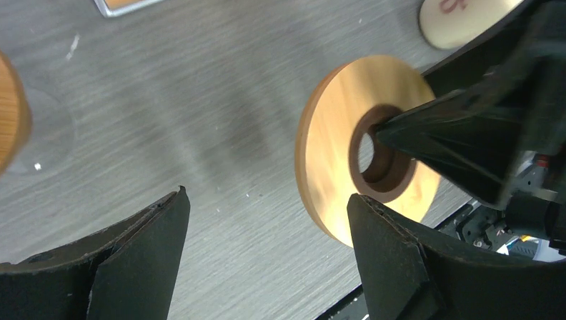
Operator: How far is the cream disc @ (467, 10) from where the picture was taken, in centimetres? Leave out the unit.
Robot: 34
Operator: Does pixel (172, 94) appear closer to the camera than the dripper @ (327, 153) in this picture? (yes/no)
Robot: no
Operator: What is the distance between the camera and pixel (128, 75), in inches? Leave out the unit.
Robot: 11
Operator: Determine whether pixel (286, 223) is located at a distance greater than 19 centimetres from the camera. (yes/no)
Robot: yes
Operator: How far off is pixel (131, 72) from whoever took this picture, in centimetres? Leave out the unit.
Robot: 29
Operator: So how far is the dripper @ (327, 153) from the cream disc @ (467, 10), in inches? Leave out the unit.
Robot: 12
